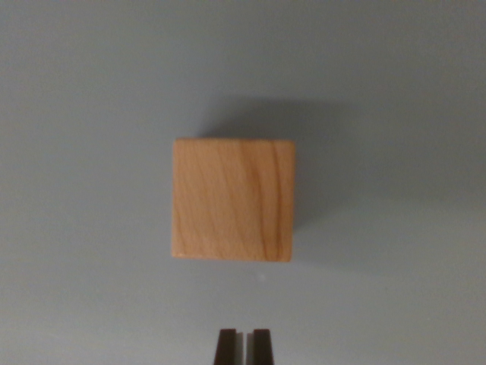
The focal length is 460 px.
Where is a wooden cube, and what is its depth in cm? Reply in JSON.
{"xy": [232, 200], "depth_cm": 16.7}
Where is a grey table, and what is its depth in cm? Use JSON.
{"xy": [84, 228], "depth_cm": 21.1}
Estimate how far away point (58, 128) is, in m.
0.208
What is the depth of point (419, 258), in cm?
20.9
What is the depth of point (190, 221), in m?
0.168
